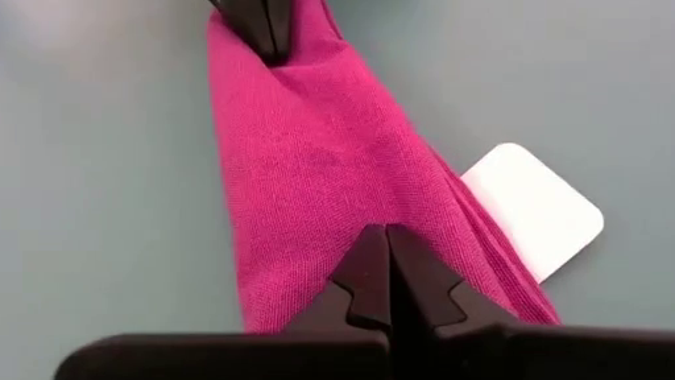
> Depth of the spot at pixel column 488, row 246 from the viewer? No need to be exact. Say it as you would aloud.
Twelve centimetres
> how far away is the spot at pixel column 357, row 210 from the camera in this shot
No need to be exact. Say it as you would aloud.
Twelve centimetres
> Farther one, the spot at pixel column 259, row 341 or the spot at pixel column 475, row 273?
The spot at pixel column 475, row 273
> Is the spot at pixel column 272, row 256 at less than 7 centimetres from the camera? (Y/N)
N
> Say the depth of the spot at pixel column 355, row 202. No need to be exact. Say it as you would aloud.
Twelve centimetres
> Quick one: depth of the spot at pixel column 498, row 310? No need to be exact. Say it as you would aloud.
Seven centimetres
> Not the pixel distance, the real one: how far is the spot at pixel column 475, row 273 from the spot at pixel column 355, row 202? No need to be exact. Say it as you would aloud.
Four centimetres
